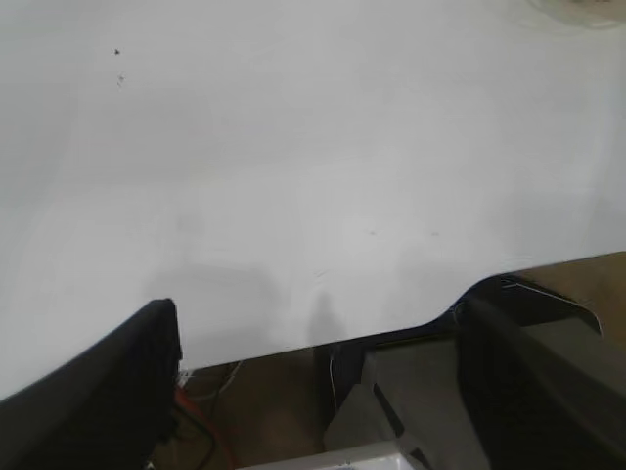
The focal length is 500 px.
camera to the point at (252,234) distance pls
approx. 13.3 inches

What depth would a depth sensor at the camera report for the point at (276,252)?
approx. 13.3 inches

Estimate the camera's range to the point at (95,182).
approx. 13.3 inches

